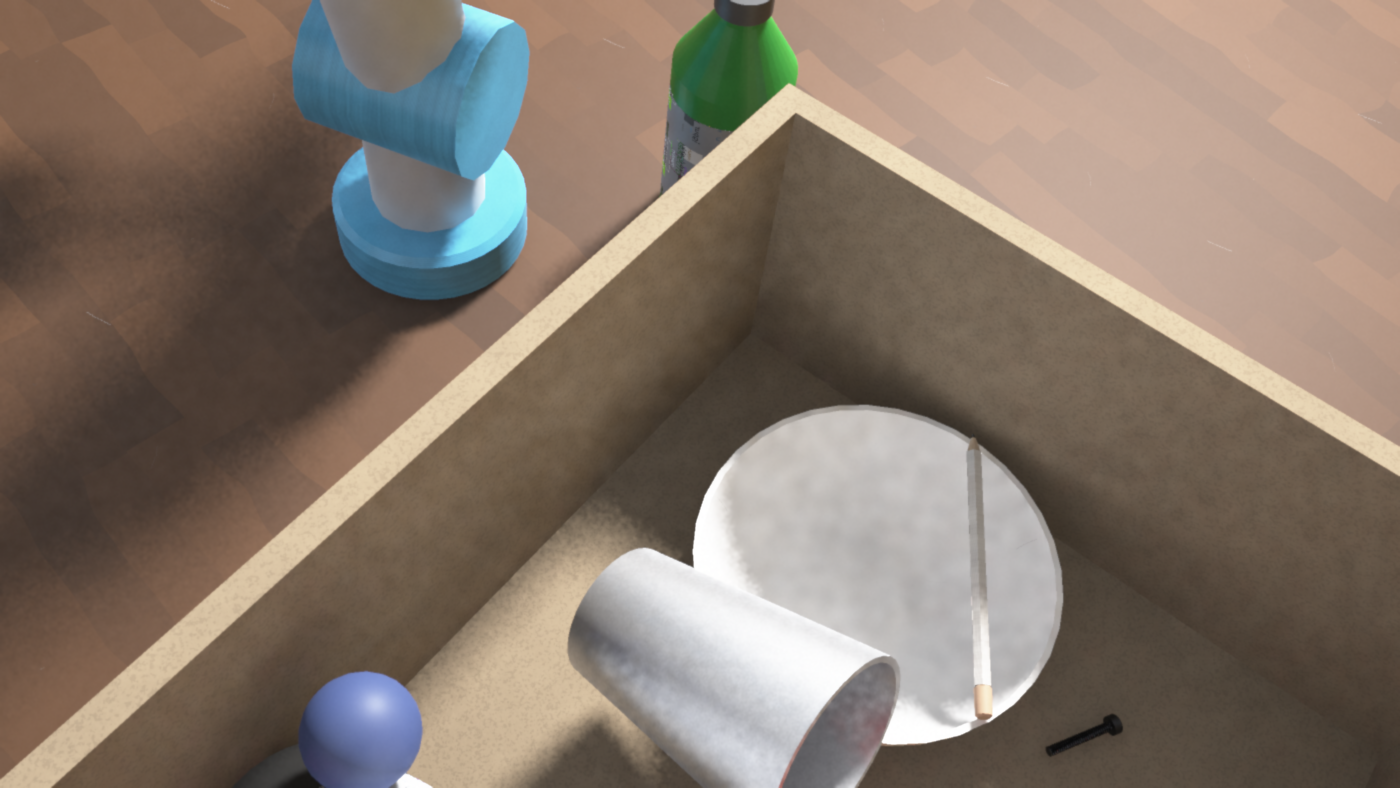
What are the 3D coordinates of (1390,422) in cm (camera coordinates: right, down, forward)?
(38.8, 1.6, 72.2)

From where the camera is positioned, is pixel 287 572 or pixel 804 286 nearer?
pixel 287 572

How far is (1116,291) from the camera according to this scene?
0.53m

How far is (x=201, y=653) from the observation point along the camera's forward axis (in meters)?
0.41

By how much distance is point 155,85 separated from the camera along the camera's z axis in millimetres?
782

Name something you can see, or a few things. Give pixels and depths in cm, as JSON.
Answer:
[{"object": "bowl", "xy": [889, 553], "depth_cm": 64.0}, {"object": "pencil", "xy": [978, 585], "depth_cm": 57.2}]

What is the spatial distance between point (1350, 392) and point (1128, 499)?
218 mm

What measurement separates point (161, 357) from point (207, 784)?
278mm

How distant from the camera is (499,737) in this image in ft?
1.89

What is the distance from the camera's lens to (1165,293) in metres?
0.76

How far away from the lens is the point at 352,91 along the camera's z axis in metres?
0.61

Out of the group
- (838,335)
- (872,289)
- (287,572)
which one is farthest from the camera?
(838,335)

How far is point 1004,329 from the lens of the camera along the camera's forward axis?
0.58m

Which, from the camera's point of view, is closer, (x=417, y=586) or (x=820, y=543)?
(x=417, y=586)

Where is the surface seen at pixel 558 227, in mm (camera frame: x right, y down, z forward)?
(-82, -97, 748)

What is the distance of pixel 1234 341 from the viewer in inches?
29.32

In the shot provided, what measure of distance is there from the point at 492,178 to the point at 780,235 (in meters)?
0.18

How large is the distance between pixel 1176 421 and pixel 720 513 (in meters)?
0.21
